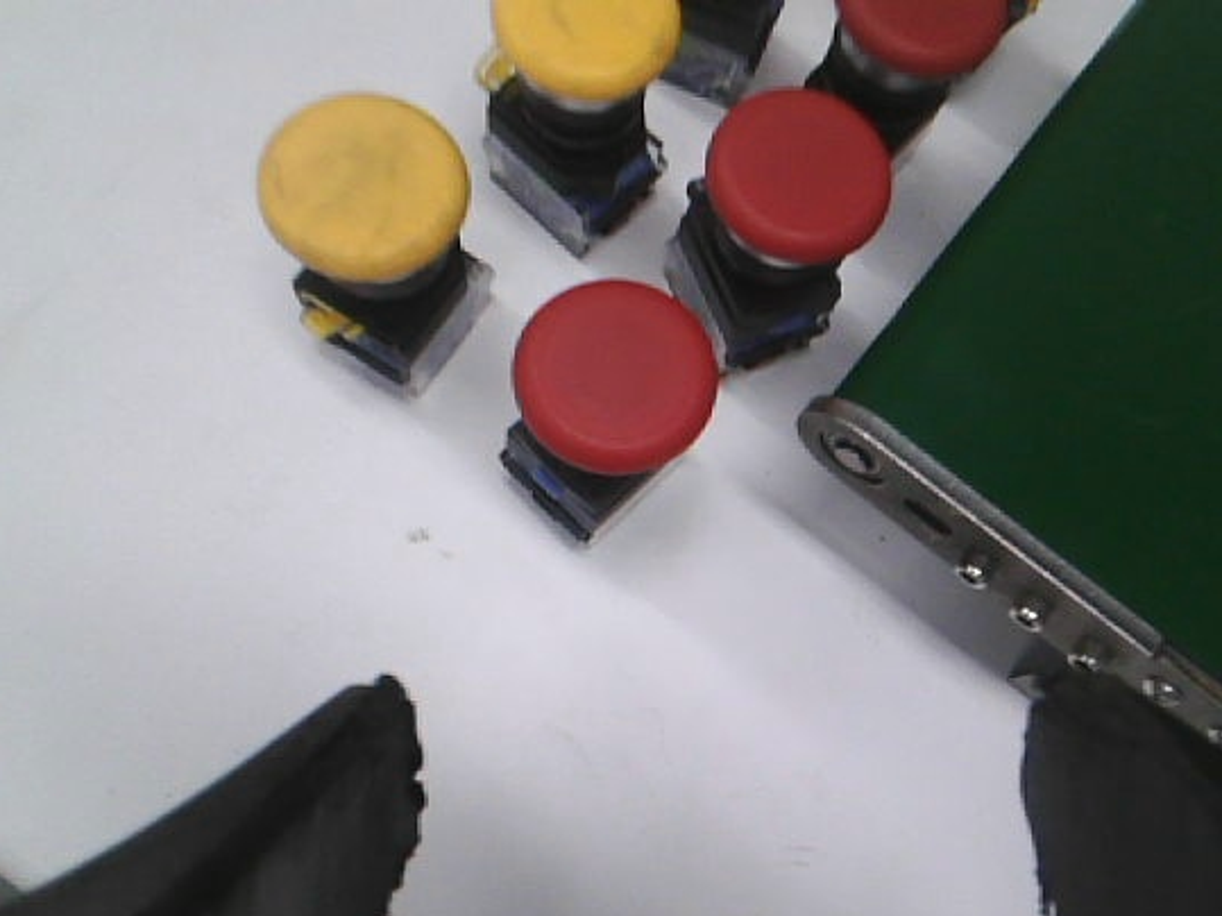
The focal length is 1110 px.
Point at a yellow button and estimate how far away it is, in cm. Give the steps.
Pixel: (363, 175)
Opposite edges: (259, 188), (468, 188)
Apparent size = 468 - 259 = 209 px
Real size ≈ 3.8 cm
Distance = focal length * real size / apparent size = 1110 * 3.8 / 209 = 20.2 cm
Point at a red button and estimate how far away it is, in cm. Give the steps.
Pixel: (615, 372)
Opposite edges: (515, 377), (717, 377)
Apparent size = 717 - 515 = 202 px
Real size ≈ 3.8 cm
Distance = focal length * real size / apparent size = 1110 * 3.8 / 202 = 20.9 cm
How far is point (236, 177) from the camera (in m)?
0.280
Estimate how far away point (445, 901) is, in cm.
25.0
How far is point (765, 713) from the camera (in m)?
0.273
